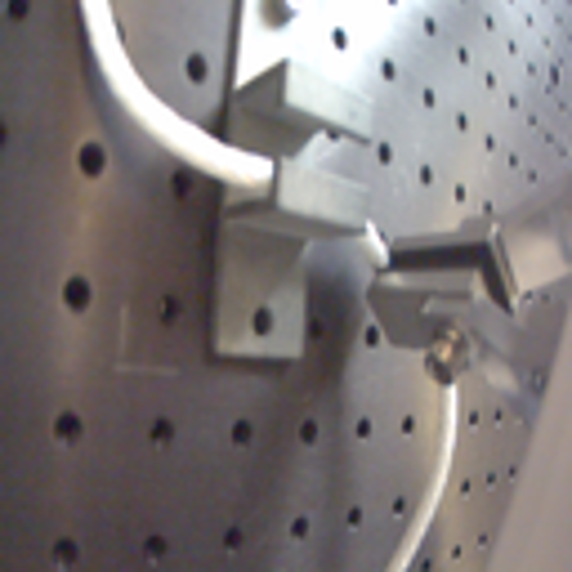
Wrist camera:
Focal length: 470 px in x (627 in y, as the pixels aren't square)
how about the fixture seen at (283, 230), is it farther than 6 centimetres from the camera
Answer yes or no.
yes
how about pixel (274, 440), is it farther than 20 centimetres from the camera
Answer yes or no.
no
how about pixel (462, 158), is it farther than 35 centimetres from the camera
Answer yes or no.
no
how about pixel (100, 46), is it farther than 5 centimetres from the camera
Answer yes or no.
yes
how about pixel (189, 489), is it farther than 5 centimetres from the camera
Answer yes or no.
yes
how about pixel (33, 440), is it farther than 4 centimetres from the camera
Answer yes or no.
yes
